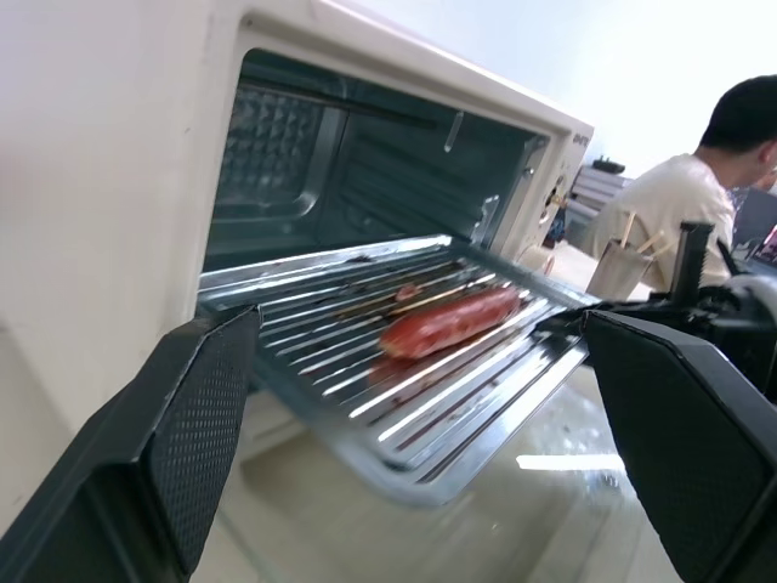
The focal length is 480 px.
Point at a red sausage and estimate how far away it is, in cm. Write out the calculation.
Position in the image: (430, 330)
Endpoints: (443, 305), (458, 341)
Size in pixels = √((458 − 443)² + (341 − 305)²) = 39 px
Physical size ≈ 2.2 cm
Distance from the camera = focal length × physical size / size in pixels = 480 × 2.2 / 39 = 27.1 cm
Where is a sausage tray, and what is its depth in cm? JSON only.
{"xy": [417, 425], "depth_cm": 19.9}
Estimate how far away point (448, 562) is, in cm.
22.3
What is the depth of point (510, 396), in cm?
22.9
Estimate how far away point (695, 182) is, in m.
1.04
